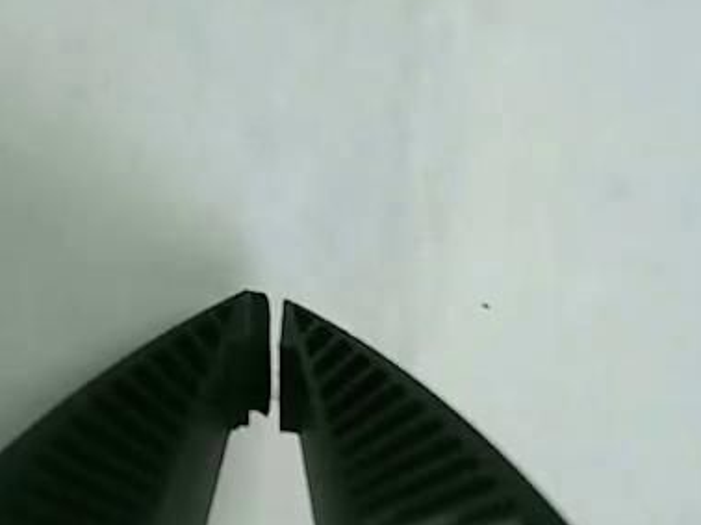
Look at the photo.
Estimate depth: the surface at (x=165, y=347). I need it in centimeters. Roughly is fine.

Roughly 11 centimeters.

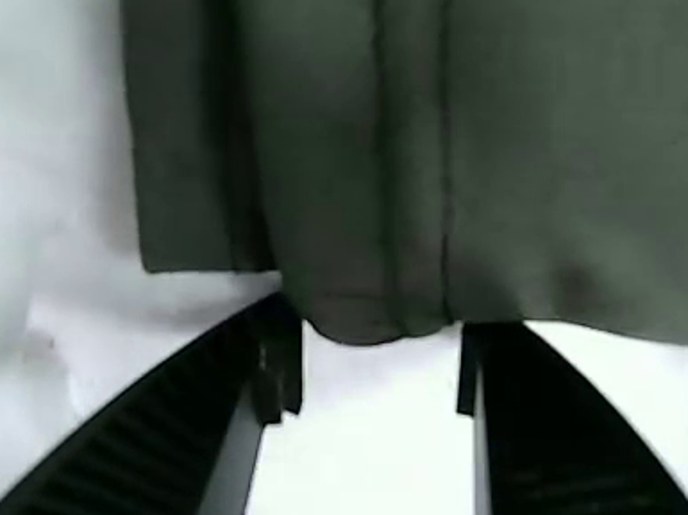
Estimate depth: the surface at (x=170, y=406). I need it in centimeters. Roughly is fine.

Roughly 10 centimeters.

